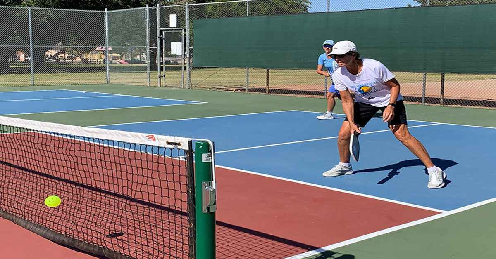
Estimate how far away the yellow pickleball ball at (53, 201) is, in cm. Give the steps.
Opposite edges: (43, 201), (61, 201)
Actual size ~ 15.9 cm
Size in the image = 61 - 43 = 18 px
Focal length ~ 580 px
Depth = focal length * actual size / size in the image = 580 * 15.9 / 18 = 512.3 cm
